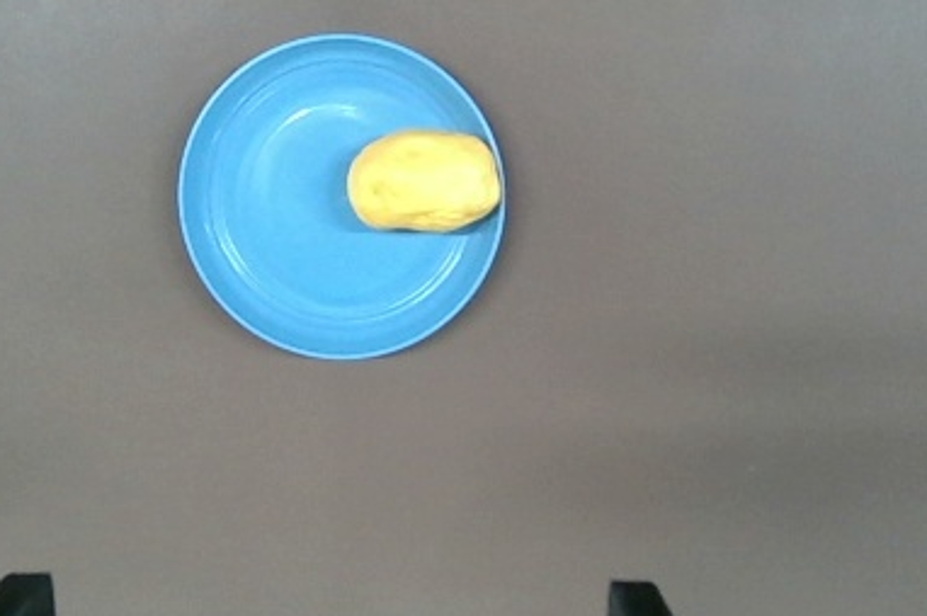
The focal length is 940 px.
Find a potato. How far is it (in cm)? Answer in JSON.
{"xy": [421, 180], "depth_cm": 54.9}
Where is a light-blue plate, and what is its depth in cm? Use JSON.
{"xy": [287, 241], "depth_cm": 59.4}
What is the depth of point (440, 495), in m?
0.627
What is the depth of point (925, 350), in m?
0.605
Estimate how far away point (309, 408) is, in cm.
61.9
